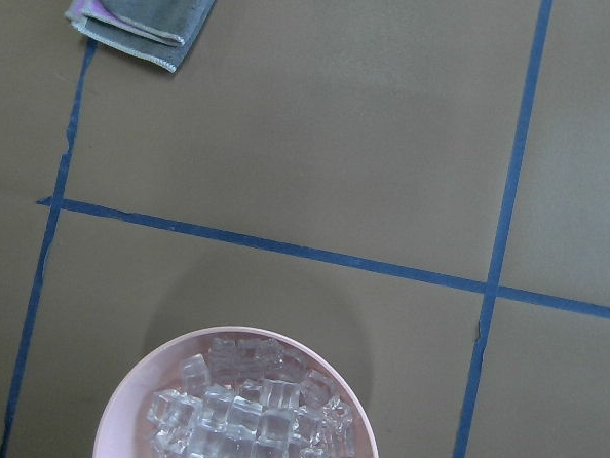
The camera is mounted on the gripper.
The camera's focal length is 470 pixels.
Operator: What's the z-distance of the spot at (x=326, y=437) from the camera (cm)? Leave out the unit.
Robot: 37
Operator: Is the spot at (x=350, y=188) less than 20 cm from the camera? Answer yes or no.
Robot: No
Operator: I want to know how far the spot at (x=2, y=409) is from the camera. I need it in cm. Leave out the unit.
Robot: 44
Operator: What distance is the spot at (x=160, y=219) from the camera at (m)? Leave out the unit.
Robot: 0.44
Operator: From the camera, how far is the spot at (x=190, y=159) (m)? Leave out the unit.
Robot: 0.44
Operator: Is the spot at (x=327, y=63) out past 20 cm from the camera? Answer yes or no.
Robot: Yes
